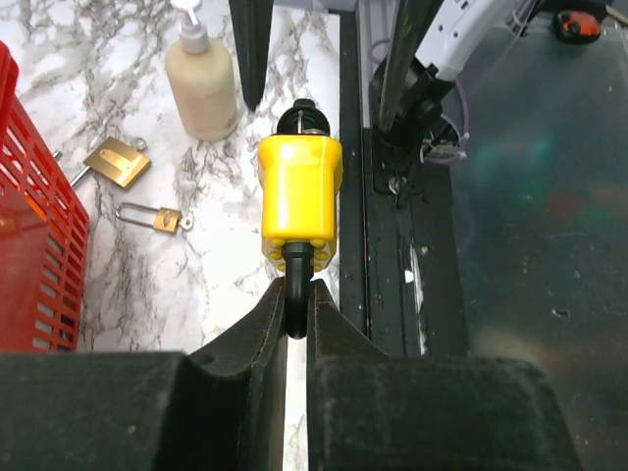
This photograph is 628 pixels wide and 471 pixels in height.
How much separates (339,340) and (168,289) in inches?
16.09

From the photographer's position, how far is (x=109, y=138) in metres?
0.499

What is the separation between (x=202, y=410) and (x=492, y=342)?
1.655ft

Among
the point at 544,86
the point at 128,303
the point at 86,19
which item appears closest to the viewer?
the point at 128,303

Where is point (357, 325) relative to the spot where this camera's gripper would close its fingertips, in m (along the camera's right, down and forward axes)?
(0.056, 0.085, 0.319)

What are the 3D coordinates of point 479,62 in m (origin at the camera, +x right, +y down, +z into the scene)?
(0.280, -0.307, 0.656)

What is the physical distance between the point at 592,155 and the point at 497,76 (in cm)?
20.0

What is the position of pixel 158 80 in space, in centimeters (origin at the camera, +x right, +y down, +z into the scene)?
(-23.3, -23.4, 56.1)

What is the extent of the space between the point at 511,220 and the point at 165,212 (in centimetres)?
47.2

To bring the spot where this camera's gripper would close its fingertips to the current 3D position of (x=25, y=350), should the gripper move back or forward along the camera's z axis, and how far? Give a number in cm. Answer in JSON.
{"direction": "forward", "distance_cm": 15.3}

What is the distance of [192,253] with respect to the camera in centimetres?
47.2

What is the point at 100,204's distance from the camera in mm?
480

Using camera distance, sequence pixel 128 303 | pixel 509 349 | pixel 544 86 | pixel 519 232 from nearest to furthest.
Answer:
pixel 128 303
pixel 509 349
pixel 519 232
pixel 544 86

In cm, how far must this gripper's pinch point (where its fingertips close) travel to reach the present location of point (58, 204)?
33.7

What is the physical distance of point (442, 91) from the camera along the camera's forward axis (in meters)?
0.445

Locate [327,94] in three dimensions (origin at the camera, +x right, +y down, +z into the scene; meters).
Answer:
(0.016, -0.224, 0.590)

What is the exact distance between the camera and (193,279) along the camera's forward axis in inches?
18.13

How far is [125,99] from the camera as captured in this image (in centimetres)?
54.2

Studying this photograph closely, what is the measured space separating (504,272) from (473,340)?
10.8 centimetres

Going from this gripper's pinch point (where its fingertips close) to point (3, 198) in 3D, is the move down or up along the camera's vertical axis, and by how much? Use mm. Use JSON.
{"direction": "up", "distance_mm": 49}

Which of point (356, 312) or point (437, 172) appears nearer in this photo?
point (356, 312)

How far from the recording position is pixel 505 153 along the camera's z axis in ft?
1.933

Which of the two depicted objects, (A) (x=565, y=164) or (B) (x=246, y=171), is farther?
(A) (x=565, y=164)

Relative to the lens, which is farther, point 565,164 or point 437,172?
point 565,164

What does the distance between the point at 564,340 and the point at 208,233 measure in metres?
0.475

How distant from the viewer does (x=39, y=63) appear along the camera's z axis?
0.547 metres

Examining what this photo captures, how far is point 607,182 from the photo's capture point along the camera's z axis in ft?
1.942
